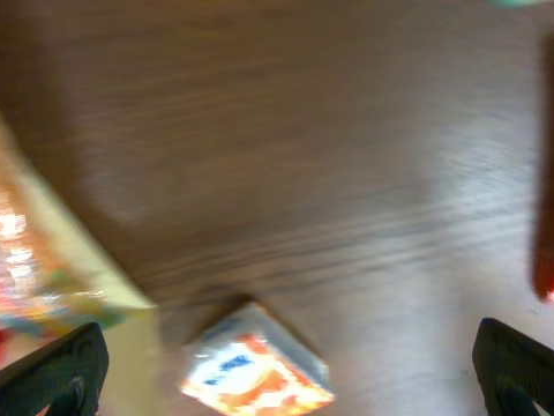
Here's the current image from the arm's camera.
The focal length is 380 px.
Q: How far is the point at 251,338 from me, looking through this camera in cm?
A: 18.4 cm
Q: the depth at the point at 7,362 in cm?
A: 15.9 cm
Q: camera to the point at 172,99 distance pls
Report lengths in cm.
A: 14.9 cm
Q: i need the depth for the point at 544,254
Report lengths in cm.
A: 22.6 cm
Q: Who's closer to the camera, the point at 154,155 or the point at 296,269?
A: the point at 154,155
Q: How far is the point at 154,155 away from the point at 172,99 in cm?
A: 2.5 cm
Q: Find the distance between the point at 434,29 and the camera. Report lengths in cm.
A: 15.2 cm
